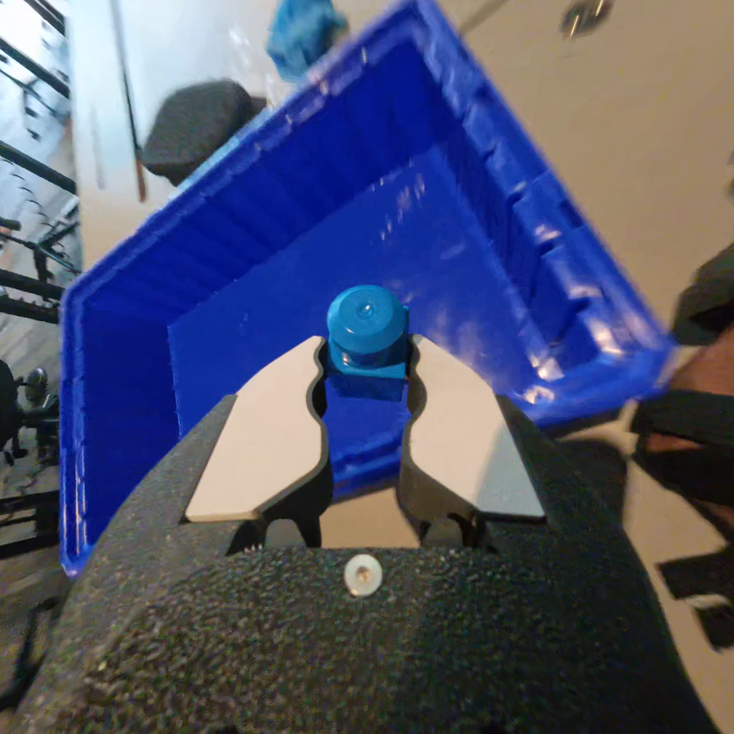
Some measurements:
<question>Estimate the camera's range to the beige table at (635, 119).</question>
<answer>About 0.220 m.</answer>
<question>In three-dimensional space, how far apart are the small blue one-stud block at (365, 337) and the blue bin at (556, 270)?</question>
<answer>About 0.101 m.</answer>
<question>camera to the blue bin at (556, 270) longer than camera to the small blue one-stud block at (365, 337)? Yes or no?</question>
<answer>Yes.</answer>
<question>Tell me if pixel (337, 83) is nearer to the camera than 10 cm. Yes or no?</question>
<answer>No.</answer>
